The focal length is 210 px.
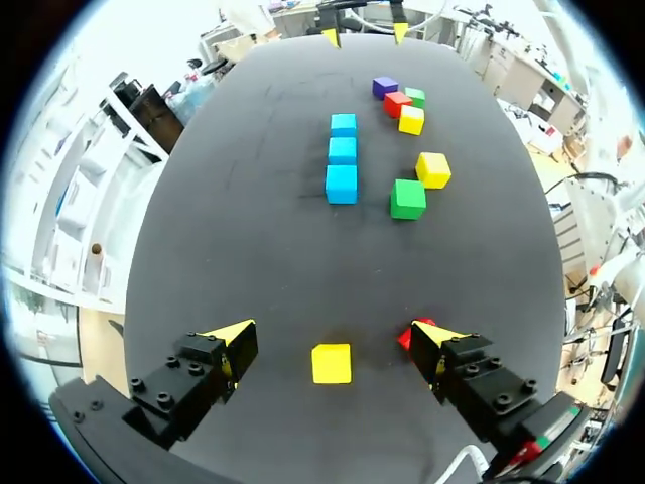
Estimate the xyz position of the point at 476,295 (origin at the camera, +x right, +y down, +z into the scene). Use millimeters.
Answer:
(152, 52, 183)

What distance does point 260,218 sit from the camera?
0.758ft

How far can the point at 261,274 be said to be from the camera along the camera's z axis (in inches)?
8.30

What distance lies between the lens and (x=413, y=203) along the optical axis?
0.189 metres

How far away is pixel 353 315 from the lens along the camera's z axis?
7.55 inches

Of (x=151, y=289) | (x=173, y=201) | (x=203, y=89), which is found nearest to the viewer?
(x=151, y=289)

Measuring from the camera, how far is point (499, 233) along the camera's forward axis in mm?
200

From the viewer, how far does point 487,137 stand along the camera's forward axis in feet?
0.813

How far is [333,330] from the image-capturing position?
0.620 ft

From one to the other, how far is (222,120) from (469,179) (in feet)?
1.375

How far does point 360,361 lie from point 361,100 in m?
0.363

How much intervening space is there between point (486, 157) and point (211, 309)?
1.374ft

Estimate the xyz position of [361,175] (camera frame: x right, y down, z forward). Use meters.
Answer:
(0.034, -0.083, 0.237)

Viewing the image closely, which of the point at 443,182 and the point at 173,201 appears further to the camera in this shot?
the point at 173,201

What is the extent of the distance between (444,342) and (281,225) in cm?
19.3

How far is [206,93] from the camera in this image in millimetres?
1254

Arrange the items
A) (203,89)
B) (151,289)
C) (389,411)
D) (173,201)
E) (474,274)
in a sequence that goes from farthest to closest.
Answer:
(203,89) > (173,201) > (151,289) > (474,274) > (389,411)

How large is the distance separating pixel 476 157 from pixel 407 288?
221 millimetres

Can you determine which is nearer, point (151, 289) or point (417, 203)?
point (417, 203)

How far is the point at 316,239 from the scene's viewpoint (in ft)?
0.713

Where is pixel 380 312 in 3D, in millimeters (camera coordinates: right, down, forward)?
(45, 61, 190)

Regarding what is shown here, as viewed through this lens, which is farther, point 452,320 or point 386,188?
point 386,188

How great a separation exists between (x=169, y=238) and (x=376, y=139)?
318mm
